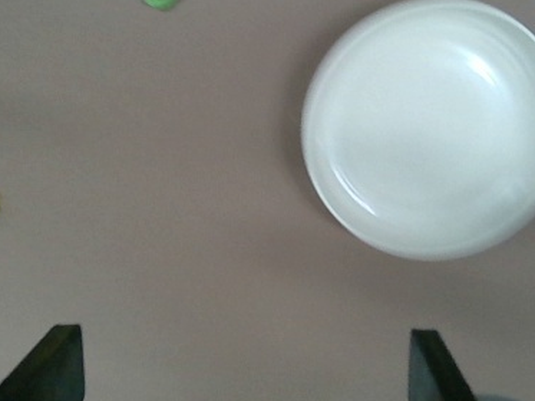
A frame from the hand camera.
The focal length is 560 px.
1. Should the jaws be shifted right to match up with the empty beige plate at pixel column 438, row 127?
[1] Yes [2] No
1
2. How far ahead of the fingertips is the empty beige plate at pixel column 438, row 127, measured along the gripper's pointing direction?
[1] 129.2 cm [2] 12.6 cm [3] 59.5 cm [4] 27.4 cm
4
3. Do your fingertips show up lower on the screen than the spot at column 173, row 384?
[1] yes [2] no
2
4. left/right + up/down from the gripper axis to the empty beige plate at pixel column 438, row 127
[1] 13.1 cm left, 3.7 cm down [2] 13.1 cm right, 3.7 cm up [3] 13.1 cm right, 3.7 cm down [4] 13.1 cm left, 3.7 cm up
2
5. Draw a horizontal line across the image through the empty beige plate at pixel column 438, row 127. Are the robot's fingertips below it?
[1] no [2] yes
2
